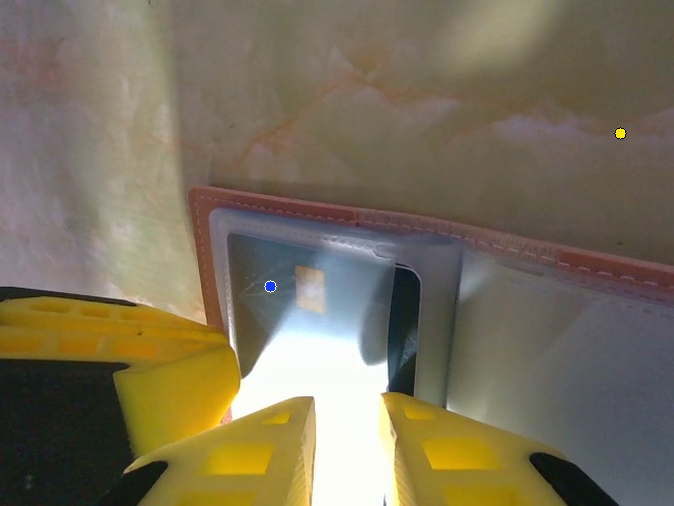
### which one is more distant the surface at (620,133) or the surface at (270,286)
The surface at (270,286).

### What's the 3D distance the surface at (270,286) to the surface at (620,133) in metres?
0.085m.

